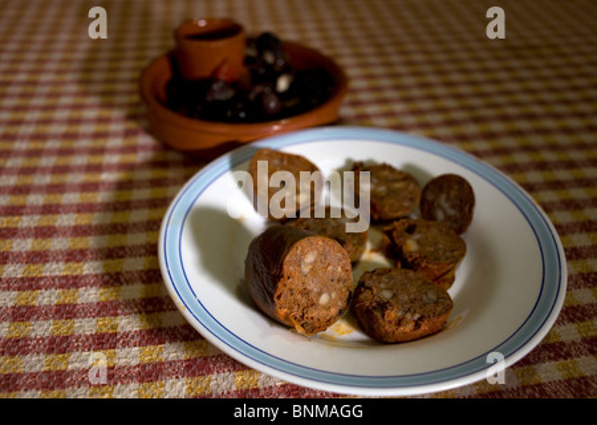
69mm of clearance, enough for the sliced blood sausage at (x=299, y=278)?
=> Yes.
Looking at this photo, what's the depth of the terracotta dish?
=> It's 504mm away.
What's your best estimate of how long the terracotta dish is?
=> 131mm end to end.
Grasp planning: width of the terracotta cup?
=> It's about 47mm across.
